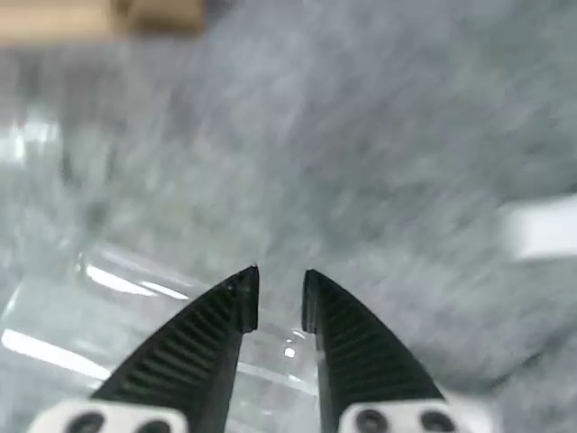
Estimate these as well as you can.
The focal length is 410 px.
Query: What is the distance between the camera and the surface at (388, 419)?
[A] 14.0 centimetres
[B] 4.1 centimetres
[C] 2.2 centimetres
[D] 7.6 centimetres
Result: [D] 7.6 centimetres
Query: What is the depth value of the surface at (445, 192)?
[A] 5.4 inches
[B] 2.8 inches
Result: [A] 5.4 inches
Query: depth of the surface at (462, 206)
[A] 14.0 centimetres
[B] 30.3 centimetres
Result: [A] 14.0 centimetres
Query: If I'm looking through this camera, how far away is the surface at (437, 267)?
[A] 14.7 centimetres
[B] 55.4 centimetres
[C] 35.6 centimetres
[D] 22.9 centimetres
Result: [A] 14.7 centimetres
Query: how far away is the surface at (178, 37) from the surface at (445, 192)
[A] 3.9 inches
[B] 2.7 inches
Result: [A] 3.9 inches
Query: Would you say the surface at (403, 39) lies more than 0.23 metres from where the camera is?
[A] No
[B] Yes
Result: [A] No
